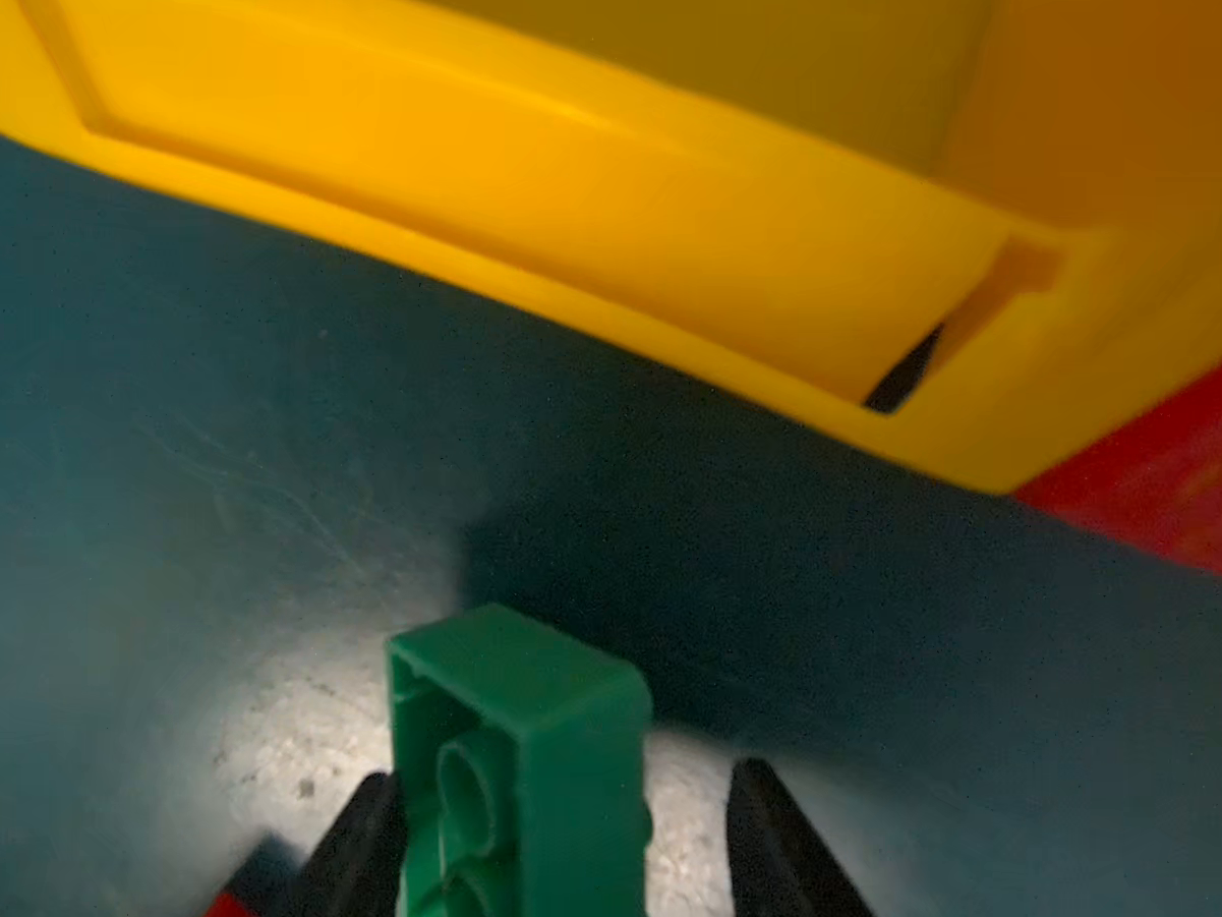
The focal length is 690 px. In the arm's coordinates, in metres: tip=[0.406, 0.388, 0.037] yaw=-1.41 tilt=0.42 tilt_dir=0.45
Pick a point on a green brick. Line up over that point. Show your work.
Green brick: pixel (527, 867)
Where the gripper would land: (529, 815)
Offset right in the picture ≈ 0.002 m
Offset up in the picture ≈ 0.008 m (as if seen from straight overhead; perspective puts the point's pixel below the landing spot)
Picture right, in the arm's axes = (cos(yaw), sin(yaw)) = (cos(-1.41), sin(-1.41)) = (0.160, -0.987)
Picture up, in the arm's axes = (-sin(yaw), cos(yaw)) = (0.987, 0.160)
Move = offset right × picture right + offset up × picture up = 0.002 × (0.160, -0.987) + 0.008 × (0.987, 0.160) = (0.008, -0.001) m
Goal = tip + move = (0.406, 0.388) + (0.008, -0.001) = (0.414, 0.387) m
Length of the move = √(0.008² + (-0.001)²) = 0.008 m
Lined up already (within 0.02 m)? 0.008 < 0.02, so yes
